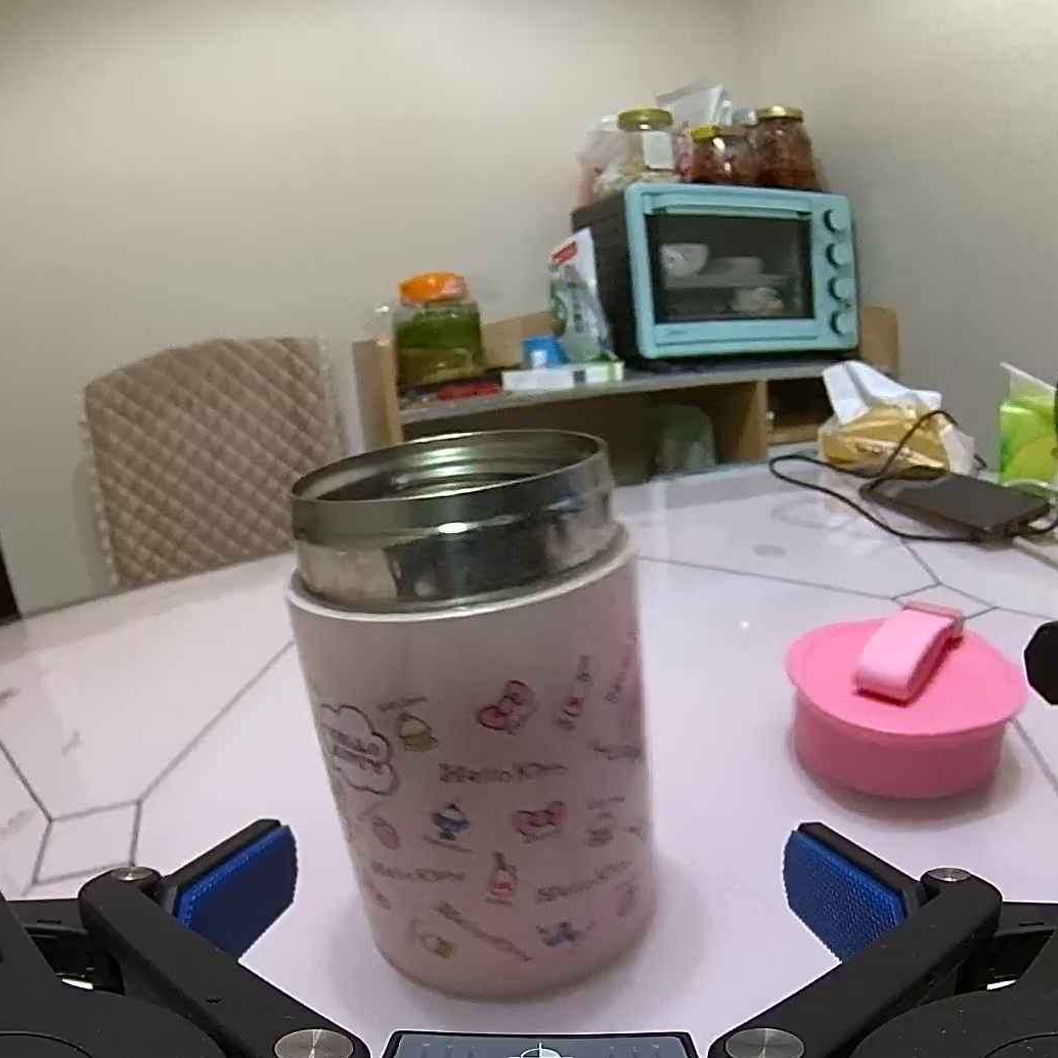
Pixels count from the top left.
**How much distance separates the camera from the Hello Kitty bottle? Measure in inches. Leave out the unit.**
6.0

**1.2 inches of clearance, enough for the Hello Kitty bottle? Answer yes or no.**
No.

